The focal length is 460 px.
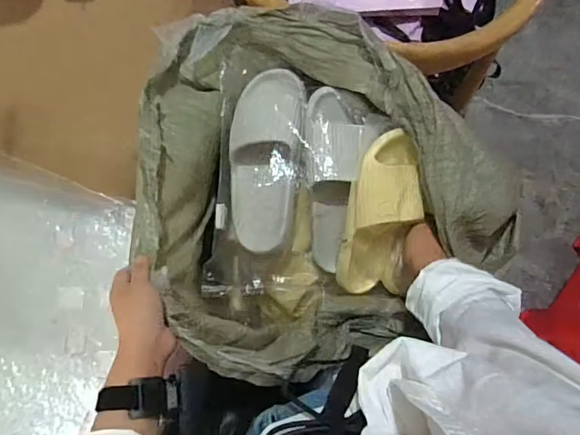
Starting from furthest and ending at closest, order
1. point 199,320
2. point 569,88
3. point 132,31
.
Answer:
point 569,88 > point 132,31 > point 199,320

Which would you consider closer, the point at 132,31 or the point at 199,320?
the point at 199,320

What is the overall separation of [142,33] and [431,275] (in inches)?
21.96

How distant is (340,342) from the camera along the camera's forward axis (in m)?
0.646

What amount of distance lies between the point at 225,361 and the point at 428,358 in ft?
0.794

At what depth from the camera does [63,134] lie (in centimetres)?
71.0

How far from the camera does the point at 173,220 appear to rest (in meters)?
0.616

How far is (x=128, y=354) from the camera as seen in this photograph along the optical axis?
45.4cm

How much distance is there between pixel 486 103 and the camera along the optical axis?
127.7cm

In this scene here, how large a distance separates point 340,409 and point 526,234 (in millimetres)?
1120

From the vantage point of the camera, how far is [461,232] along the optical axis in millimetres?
598

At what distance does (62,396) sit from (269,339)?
27.5 cm

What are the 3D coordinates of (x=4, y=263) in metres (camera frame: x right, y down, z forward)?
(-0.381, 0.063, 0.665)

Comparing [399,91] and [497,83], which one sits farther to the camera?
[497,83]

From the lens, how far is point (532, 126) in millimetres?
1282

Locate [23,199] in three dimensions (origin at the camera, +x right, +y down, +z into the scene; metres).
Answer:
(-0.359, -0.022, 0.674)

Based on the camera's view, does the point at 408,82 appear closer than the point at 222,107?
Yes

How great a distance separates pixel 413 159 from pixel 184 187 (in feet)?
1.025

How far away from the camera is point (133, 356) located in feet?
1.486

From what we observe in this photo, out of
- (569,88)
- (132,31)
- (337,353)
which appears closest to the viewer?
(337,353)

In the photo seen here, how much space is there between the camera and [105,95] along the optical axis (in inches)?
28.45

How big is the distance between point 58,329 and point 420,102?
1.853 ft

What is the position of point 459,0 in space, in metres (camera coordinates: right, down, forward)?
(0.320, -0.405, 0.863)
